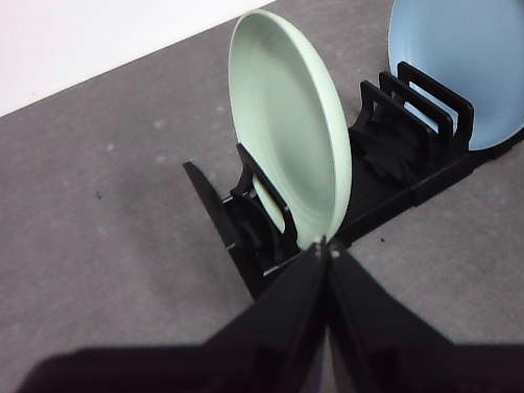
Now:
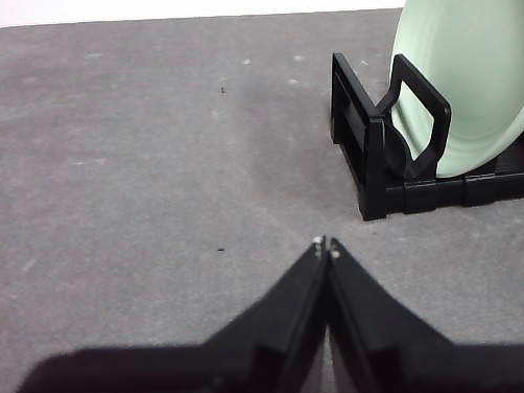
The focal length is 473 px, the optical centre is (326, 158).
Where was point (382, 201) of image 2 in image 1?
[264, 286]
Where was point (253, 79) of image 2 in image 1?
[123, 170]
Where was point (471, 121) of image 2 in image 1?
[313, 191]
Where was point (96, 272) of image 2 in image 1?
out of view
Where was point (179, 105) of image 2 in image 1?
[63, 230]
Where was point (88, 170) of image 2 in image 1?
[10, 344]
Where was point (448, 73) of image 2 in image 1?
[285, 144]
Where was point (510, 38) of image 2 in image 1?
[316, 129]
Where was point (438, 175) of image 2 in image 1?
[301, 246]
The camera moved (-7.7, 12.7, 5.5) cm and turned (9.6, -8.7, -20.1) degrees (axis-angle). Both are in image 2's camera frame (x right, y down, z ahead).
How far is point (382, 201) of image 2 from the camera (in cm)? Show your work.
Match in image 1: (264, 286)
Lens distortion: small
Corrected for the turn = (264, 286) rotated by (-9.6, 8.7, 20.1) degrees = (277, 353)
Shift in y = 353 - 201 = 152 px
Pixels from centre = 353 - 158 = 195 px
Depth = (focal length · move down - pixels from centre · move ahead) / shift = (473 · 12.7 - 195 · 5.5) / 152 = (6007.1 - 1072.5) / 152 = 4934.6 / 152 = 32.5 cm
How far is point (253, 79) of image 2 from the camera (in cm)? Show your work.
Match in image 1: (123, 170)
Lens distortion: small
Corrected for the turn = (123, 170) rotated by (-9.6, 8.7, 20.1) degrees = (196, 190)
Shift in y = 190 - 79 = 111 px
Pixels from centre = 190 - 158 = 32 px
Depth = (focal length · move down - pixels from centre · move ahead) / shift = (473 · 12.7 - 32 · 5.5) / 111 = (6007.1 - 176) / 111 = 5831.1 / 111 = 52.5 cm
